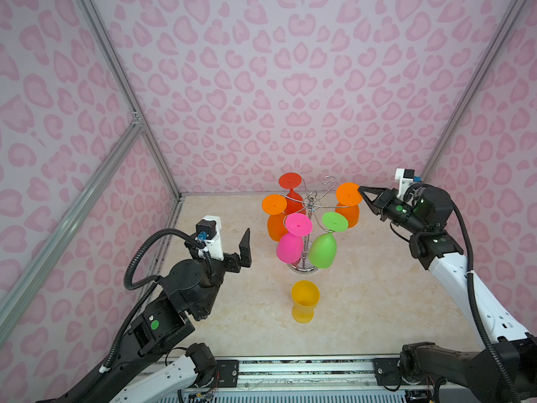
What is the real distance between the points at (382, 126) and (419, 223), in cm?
55.8
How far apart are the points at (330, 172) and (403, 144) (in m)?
0.327
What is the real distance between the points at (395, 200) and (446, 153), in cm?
60.6
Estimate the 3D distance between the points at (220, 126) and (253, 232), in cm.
45.4
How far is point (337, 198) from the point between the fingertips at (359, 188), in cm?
7.2
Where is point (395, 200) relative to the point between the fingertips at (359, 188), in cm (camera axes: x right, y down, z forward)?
7.1, 3.7, -7.0
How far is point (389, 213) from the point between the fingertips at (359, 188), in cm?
11.4
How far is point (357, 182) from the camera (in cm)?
122.3
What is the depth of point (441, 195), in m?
0.552
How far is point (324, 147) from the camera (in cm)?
107.7
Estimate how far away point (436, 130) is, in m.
1.017
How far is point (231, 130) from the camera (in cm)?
101.2
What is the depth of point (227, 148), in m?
1.076
